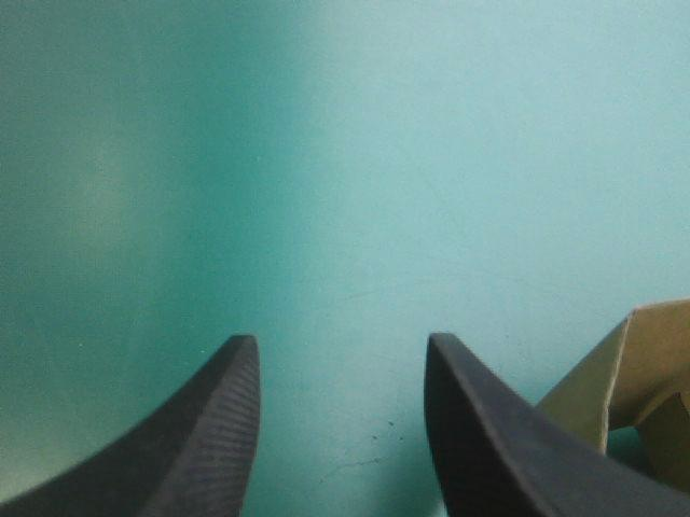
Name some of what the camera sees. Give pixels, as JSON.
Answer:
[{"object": "box", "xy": [636, 377]}]

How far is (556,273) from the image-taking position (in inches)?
15.76

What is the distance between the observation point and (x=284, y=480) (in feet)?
1.065

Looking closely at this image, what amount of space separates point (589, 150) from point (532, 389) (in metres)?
0.209

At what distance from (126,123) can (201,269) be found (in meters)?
0.135

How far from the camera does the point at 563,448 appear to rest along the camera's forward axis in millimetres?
74

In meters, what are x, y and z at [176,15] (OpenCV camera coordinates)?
(-0.141, -0.186, 0.460)

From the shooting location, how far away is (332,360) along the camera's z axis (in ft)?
1.166

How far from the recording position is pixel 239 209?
392 millimetres

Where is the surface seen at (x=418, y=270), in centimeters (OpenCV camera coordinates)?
(5.7, 2.9, 38.8)

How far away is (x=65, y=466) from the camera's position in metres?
0.315

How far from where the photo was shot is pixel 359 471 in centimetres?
33.1

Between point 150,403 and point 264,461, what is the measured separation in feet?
0.261

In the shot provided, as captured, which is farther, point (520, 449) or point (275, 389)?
point (275, 389)

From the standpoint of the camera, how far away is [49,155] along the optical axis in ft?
1.294

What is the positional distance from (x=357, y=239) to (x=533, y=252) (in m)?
0.134
